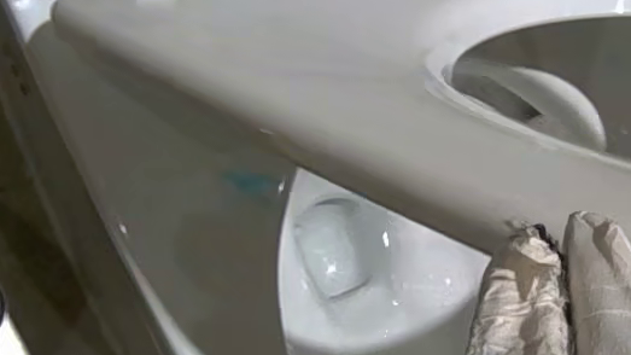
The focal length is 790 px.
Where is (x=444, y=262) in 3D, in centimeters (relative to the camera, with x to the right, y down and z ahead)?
(10.7, 7.0, 64.7)

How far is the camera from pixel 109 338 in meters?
0.79

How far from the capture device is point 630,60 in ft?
1.74

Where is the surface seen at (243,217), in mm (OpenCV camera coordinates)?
(-34, 21, 405)

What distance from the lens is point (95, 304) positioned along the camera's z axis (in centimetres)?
79.1

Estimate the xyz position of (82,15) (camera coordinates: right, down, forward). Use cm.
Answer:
(-8.8, -6.2, 34.5)

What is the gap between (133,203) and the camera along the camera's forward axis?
15.40 inches

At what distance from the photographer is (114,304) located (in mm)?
762

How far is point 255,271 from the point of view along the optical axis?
0.40 m

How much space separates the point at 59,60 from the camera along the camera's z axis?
0.39 m

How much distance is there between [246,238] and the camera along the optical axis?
0.40 metres

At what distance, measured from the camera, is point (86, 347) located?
0.78 meters
